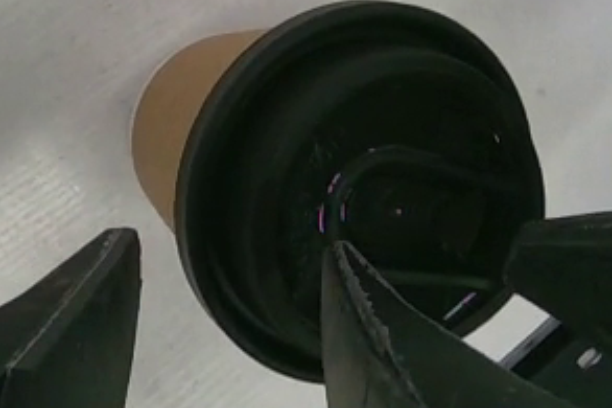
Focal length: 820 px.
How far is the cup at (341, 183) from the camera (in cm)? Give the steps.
Real span ≈ 8.2 cm
Opposite edges: (176, 236), (527, 124)
Apparent span = √((527 - 176)² + (236 - 124)²) = 368 px
Depth = focal length × real span / apparent span = 820 × 8.2 / 368 = 18.3 cm
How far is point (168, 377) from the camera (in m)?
0.284
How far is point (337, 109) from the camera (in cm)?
16.6
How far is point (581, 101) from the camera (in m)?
0.341
